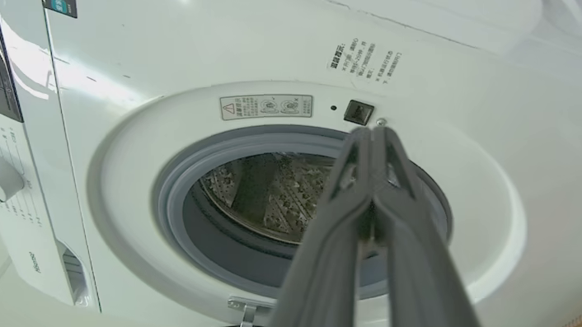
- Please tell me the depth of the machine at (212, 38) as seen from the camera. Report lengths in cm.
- 30.3 cm
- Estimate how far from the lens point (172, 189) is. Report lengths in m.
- 0.474 m
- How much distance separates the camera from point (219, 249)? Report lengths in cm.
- 60.7 cm
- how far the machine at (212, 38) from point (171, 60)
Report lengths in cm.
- 4.1 cm
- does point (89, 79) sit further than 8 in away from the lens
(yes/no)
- Yes
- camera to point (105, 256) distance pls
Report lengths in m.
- 0.573 m
